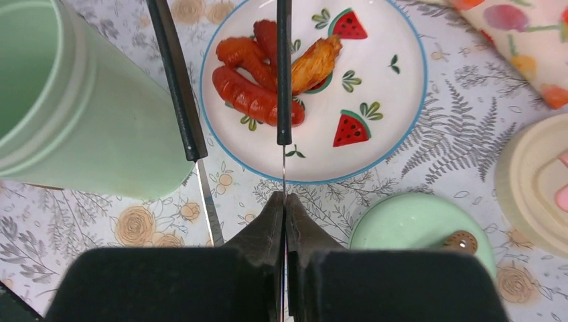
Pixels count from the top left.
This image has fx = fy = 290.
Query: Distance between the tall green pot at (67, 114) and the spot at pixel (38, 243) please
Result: about 22.3 centimetres
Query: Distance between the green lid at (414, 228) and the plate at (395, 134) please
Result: about 7.9 centimetres
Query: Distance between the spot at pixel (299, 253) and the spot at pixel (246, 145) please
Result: about 20.1 centimetres
